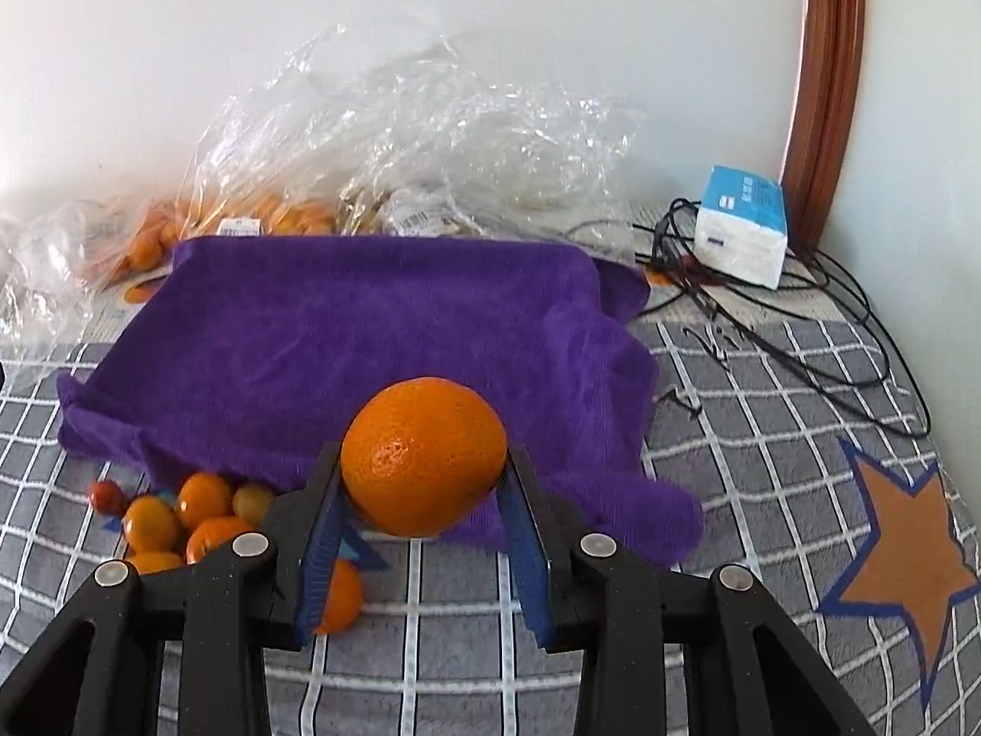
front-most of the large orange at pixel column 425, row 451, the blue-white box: the large orange
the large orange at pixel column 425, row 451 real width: 37 mm
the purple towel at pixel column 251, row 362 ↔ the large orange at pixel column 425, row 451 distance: 254 mm
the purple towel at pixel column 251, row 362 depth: 318 mm
